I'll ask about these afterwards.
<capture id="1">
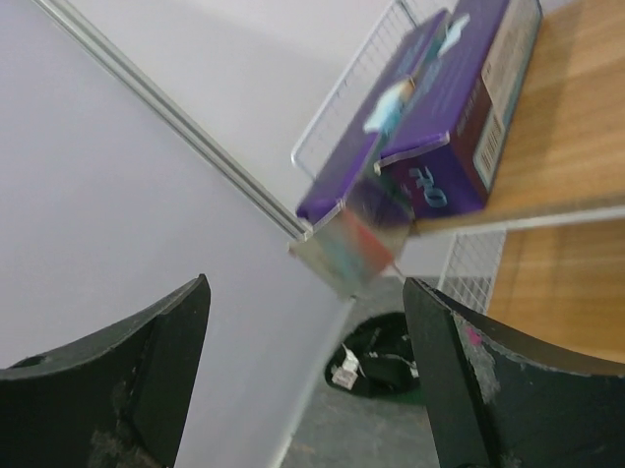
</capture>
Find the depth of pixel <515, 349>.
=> about 7.9 cm
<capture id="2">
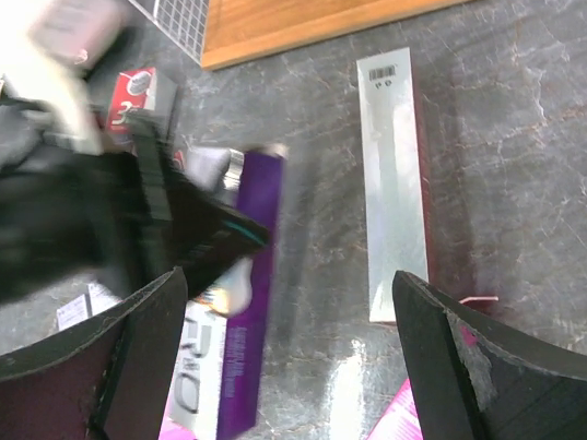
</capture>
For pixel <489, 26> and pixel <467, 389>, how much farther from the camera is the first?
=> about 25.8 cm
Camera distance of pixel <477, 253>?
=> about 30.7 cm
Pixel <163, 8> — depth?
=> about 42.3 cm
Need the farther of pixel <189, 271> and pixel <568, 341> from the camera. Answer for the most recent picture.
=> pixel <568, 341>
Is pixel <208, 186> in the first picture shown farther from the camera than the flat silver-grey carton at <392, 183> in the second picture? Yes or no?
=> yes
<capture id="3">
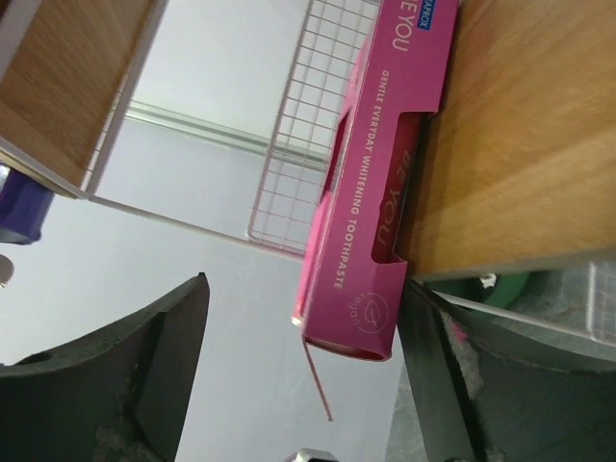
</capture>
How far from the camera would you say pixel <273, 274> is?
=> about 74.3 cm
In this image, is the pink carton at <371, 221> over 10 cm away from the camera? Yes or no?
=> yes
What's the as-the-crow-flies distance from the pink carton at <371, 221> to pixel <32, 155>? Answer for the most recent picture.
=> about 14.0 cm
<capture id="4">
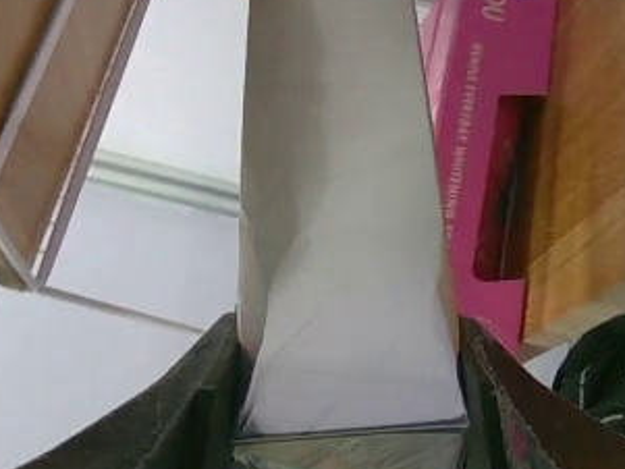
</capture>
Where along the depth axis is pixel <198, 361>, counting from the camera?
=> about 11.7 cm
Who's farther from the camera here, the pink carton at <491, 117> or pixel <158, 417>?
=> the pink carton at <491, 117>
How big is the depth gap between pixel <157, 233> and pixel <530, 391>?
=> about 77.8 cm
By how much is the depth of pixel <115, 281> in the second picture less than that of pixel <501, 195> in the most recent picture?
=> 3.9 cm
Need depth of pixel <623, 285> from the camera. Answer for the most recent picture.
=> about 15.7 cm
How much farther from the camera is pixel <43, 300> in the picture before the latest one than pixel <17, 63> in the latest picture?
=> 44.4 cm
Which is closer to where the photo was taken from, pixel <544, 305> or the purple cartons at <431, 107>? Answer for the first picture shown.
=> the purple cartons at <431, 107>
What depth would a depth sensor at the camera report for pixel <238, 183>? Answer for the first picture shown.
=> about 77.1 cm
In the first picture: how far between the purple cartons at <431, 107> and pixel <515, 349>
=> about 14.2 cm
